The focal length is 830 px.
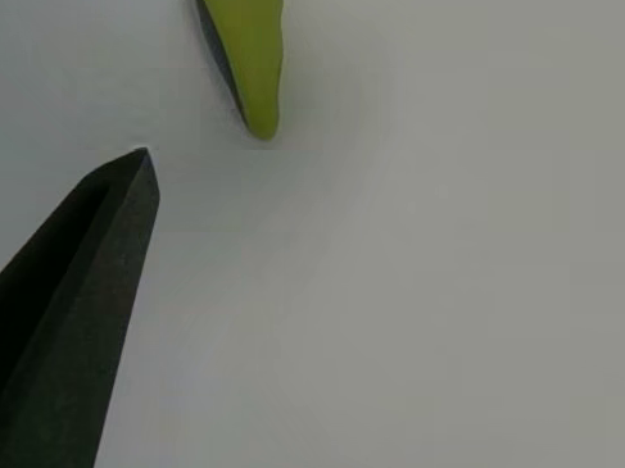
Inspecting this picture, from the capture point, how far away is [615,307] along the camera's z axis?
282 millimetres

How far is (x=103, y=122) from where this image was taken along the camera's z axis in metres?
0.305

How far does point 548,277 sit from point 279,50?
0.121 meters

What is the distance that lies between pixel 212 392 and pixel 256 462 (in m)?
0.028

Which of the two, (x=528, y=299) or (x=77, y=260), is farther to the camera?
(x=528, y=299)

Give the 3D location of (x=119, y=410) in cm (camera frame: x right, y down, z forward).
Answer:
(-6.4, 5.9, 29.0)

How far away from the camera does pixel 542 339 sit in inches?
11.12

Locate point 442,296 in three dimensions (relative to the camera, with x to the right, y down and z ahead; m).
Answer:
(0.046, 0.022, 0.287)

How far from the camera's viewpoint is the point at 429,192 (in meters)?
0.293

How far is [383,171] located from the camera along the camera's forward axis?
0.968ft

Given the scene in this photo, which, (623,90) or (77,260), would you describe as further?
(623,90)

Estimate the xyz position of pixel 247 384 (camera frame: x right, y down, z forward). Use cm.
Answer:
(-2.1, 5.1, 28.8)

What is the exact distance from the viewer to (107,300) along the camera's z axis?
103 mm

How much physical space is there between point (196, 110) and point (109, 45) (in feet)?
0.132

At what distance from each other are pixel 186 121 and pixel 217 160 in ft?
0.061

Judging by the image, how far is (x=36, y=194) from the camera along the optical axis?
0.995ft

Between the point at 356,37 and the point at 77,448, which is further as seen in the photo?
the point at 356,37

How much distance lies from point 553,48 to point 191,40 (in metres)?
0.133

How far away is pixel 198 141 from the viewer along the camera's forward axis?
0.989 feet

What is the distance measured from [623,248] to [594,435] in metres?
0.066

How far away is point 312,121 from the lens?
29.9cm
